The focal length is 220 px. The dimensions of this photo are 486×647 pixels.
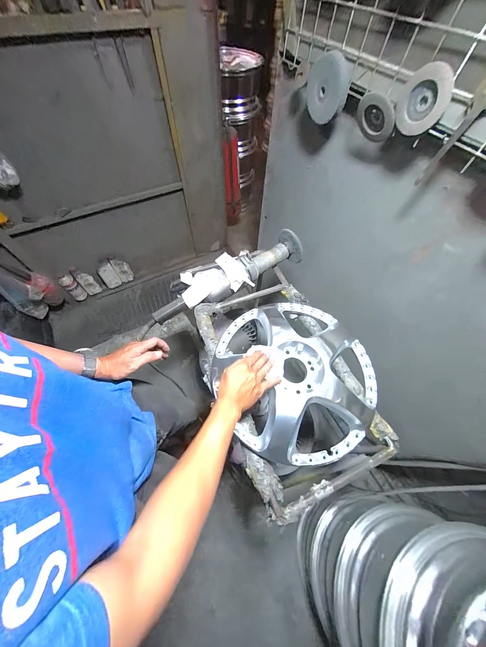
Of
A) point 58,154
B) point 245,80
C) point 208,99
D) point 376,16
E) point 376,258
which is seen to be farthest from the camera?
point 245,80

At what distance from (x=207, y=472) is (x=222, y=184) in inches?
64.74

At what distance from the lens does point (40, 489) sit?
7.68 inches

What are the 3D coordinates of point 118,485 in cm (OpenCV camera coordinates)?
(-17.7, 23.1, 31.8)

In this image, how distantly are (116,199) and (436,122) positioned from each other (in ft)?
4.236

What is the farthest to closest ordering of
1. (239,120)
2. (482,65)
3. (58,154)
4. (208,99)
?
(239,120) > (208,99) > (58,154) > (482,65)

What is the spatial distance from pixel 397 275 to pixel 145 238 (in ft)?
4.668

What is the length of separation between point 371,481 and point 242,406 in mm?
1011

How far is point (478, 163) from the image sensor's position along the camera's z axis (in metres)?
0.400

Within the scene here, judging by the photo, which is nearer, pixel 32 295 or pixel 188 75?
pixel 188 75

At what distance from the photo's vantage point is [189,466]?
341 mm

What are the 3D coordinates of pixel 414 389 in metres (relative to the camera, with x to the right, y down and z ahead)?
(0.555, 0.213, 0.722)

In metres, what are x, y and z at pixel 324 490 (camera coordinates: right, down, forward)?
(0.181, 0.370, 0.496)

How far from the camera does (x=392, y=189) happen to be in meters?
0.577

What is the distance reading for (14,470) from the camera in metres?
0.185

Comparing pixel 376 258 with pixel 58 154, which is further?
pixel 58 154

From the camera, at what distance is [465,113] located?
0.380 meters

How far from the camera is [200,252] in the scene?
69.24 inches

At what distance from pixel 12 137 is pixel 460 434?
1.794 meters

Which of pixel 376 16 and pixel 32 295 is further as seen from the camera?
pixel 32 295

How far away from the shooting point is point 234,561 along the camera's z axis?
92.0cm

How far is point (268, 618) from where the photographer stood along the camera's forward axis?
0.823 meters

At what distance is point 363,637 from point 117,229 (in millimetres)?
1945
